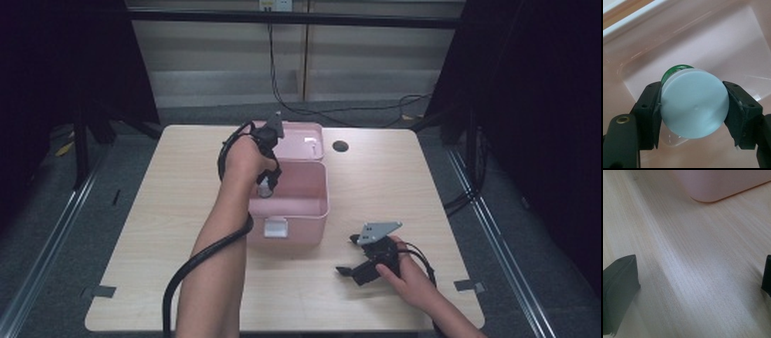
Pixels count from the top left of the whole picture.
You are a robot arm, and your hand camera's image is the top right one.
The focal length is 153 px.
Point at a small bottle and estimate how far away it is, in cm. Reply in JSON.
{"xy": [693, 102], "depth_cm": 8.9}
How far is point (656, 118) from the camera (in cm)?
8.2
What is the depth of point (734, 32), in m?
0.208
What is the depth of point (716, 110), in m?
0.090
